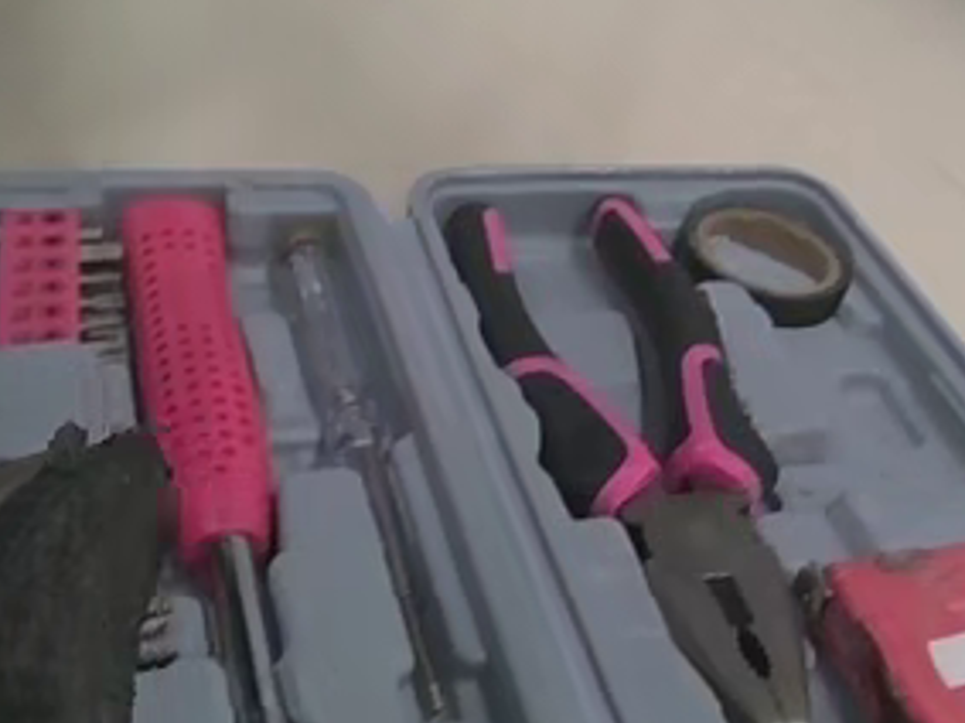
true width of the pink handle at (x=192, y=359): 21 mm
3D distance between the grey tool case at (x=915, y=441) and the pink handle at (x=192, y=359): 153 mm
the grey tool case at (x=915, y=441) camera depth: 291 mm
